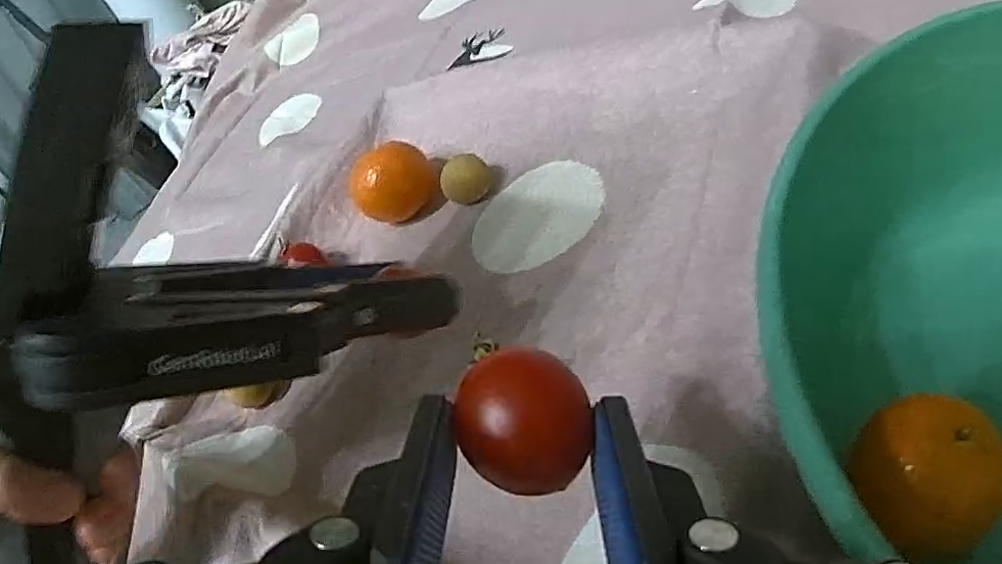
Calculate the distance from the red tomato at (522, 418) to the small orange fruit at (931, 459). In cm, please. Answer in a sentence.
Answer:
The distance is about 9.2cm.
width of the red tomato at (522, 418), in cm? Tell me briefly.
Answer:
2.6cm wide.
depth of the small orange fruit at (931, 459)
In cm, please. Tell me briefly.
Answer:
Approximately 11.3cm.
